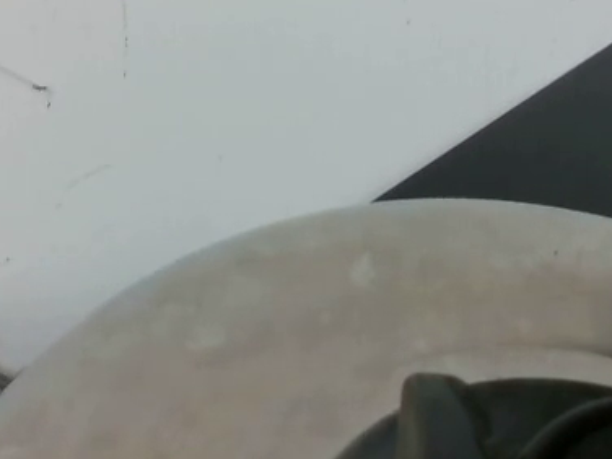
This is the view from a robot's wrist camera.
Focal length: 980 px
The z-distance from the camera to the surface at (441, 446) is 0.094 meters.
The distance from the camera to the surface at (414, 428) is 0.099 meters.
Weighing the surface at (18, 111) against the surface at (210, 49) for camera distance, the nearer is the surface at (18, 111).
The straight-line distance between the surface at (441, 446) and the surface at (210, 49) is 0.322 meters.
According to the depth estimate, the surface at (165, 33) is 0.376 meters from the camera.
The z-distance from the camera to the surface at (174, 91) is 0.394 meters.
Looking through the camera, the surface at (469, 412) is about 0.102 meters away.
